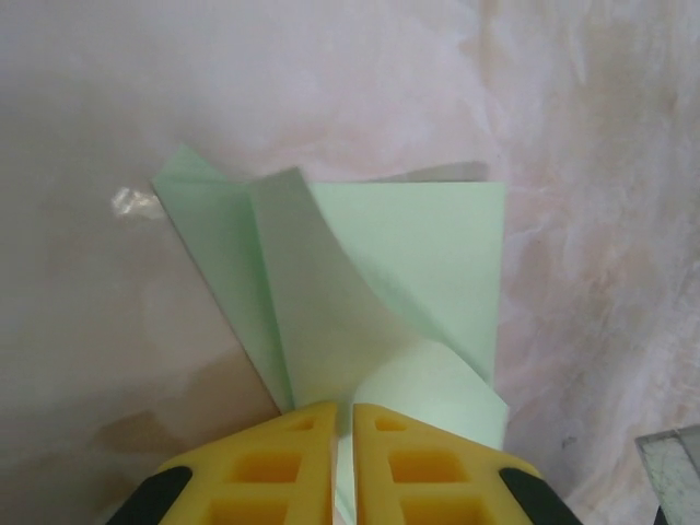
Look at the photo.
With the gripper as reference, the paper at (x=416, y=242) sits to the right.
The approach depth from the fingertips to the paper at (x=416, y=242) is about 26 millimetres.
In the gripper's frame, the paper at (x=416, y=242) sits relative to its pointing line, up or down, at 32 millimetres up.
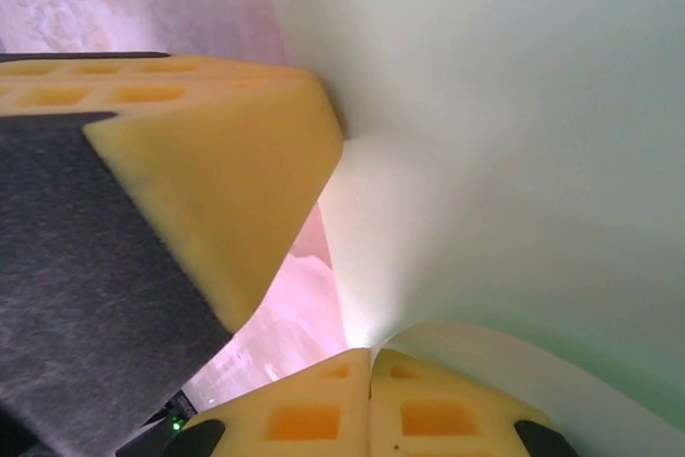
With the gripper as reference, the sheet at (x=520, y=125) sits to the right.
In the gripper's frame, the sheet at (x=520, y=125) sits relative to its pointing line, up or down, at 56 millimetres up.
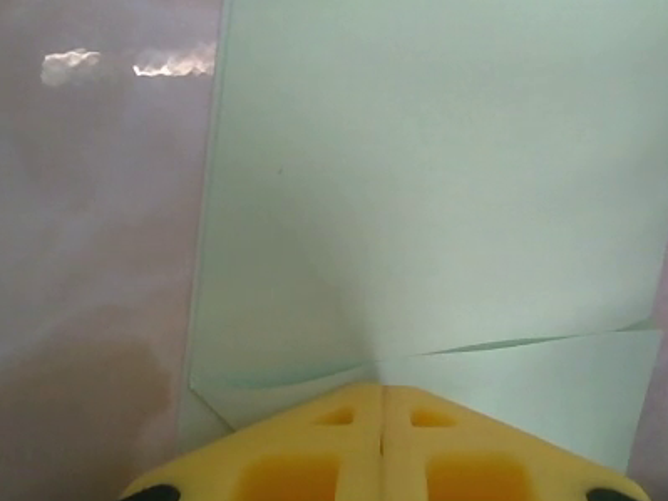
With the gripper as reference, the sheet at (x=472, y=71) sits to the right.
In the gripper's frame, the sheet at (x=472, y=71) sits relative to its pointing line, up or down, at 44 millimetres up.
